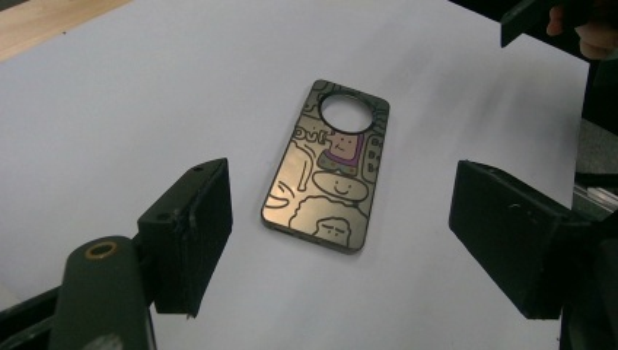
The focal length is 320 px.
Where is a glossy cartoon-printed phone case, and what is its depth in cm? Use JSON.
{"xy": [317, 207], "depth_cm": 23.8}
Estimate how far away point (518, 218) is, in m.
0.076
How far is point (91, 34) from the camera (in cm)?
31.7
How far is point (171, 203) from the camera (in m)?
0.073
